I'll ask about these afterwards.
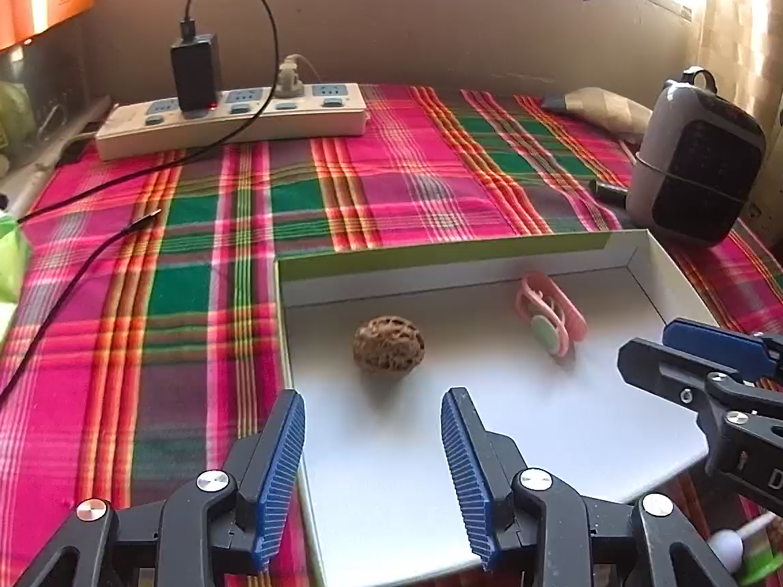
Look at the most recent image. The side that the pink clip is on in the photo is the right.
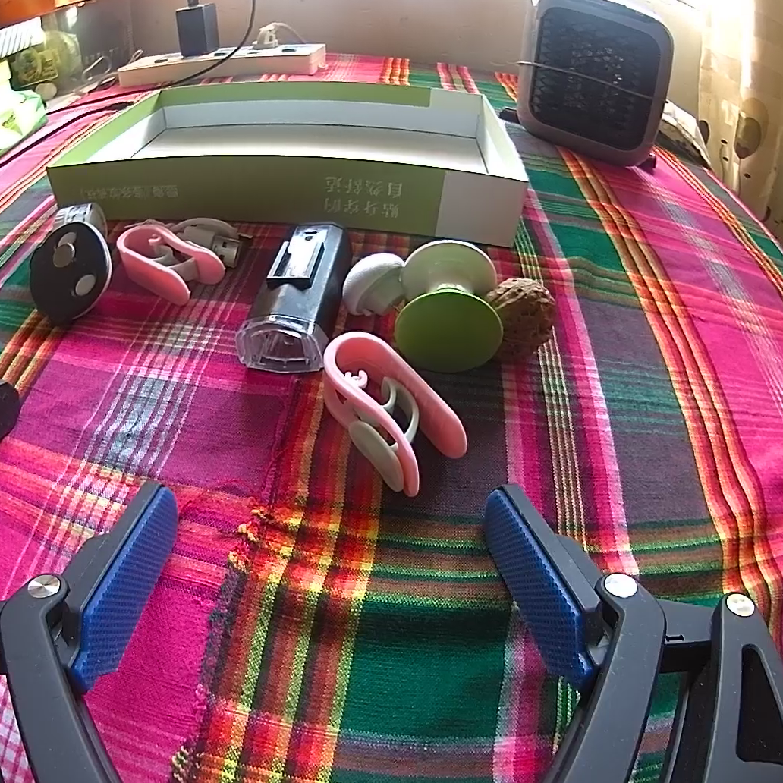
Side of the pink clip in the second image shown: left.
